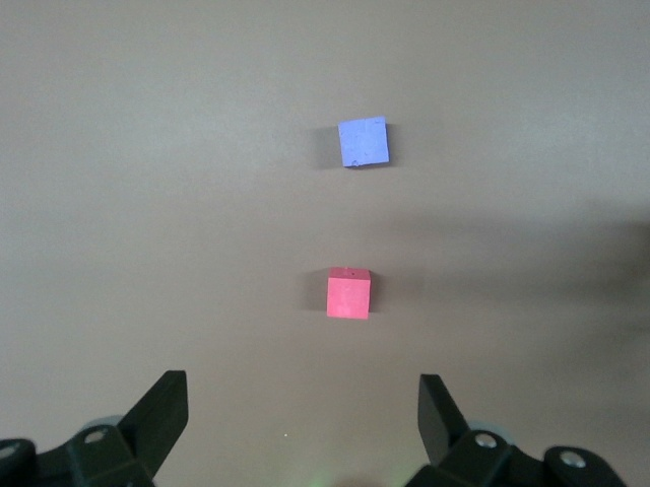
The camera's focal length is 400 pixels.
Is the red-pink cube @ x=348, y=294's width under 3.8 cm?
no
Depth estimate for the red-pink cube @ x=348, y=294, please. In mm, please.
564 mm
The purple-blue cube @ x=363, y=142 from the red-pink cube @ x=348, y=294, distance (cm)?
21.2 cm
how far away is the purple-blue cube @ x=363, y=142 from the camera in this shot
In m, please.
0.523 m
